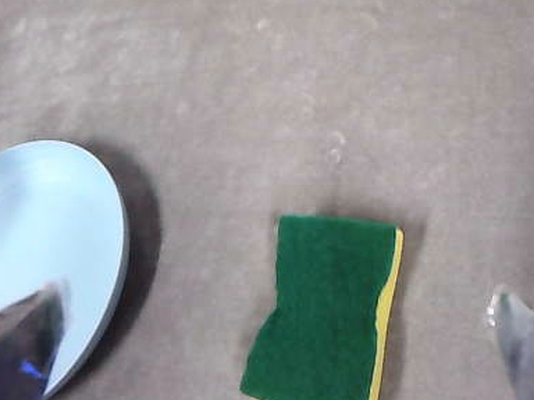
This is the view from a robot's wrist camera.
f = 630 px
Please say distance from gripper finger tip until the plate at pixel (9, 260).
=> Around 37.8 centimeters to the plate at pixel (9, 260).
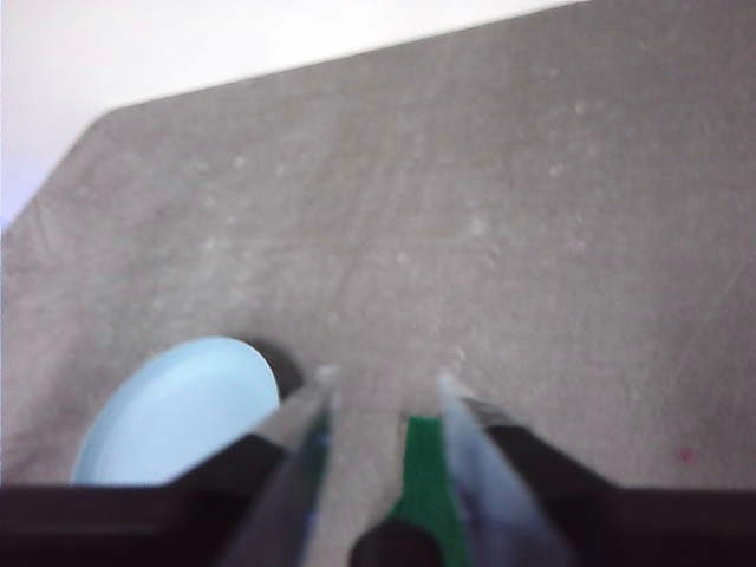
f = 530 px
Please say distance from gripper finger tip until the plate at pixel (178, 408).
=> Around 40.5 centimeters to the plate at pixel (178, 408).
